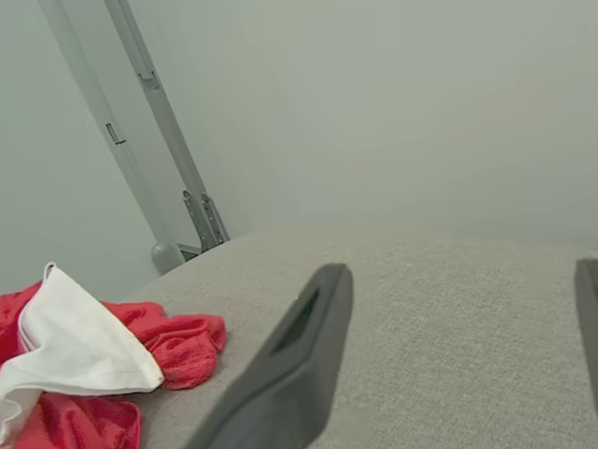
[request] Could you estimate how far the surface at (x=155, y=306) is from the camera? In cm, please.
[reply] 50.8
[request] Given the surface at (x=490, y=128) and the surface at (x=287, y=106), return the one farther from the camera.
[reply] surface at (x=287, y=106)
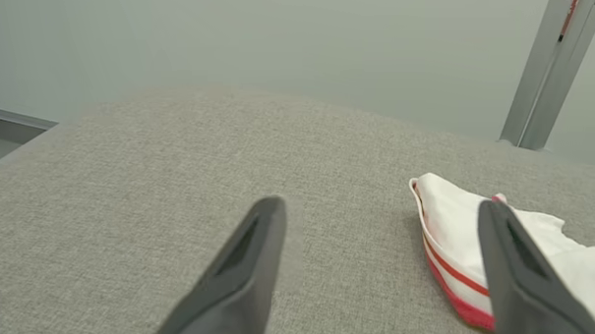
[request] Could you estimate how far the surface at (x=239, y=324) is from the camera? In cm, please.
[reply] 8.1
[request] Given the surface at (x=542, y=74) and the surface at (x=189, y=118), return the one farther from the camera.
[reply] surface at (x=542, y=74)
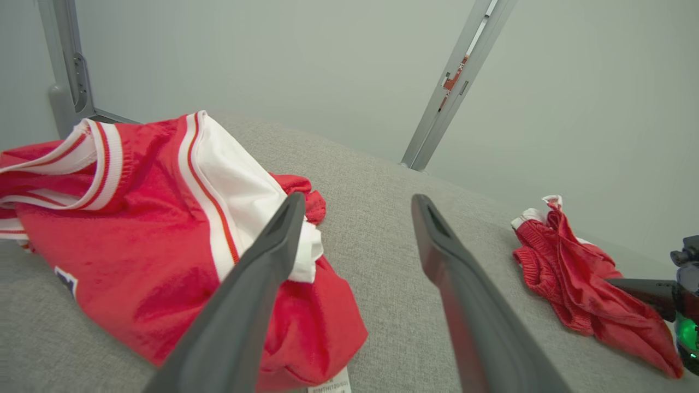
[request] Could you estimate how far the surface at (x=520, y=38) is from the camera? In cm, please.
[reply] 58.6
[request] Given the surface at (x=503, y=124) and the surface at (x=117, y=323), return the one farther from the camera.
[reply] surface at (x=503, y=124)
